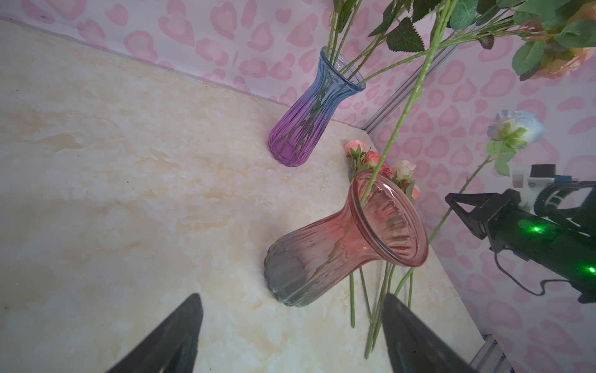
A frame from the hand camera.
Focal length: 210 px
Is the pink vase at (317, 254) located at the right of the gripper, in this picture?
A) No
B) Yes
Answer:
B
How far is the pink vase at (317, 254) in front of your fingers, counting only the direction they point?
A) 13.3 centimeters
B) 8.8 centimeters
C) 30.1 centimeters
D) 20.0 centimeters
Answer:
A
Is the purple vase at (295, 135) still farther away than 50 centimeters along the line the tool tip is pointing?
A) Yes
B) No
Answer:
B
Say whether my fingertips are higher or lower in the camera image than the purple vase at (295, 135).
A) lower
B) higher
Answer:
A
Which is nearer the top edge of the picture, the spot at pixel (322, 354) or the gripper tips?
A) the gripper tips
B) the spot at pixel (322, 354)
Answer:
A
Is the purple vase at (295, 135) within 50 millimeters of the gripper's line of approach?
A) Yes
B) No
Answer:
A
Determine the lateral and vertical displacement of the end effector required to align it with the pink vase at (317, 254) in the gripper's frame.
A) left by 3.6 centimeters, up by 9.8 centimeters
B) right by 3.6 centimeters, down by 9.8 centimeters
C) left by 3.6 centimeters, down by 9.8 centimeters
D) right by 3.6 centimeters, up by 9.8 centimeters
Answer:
B
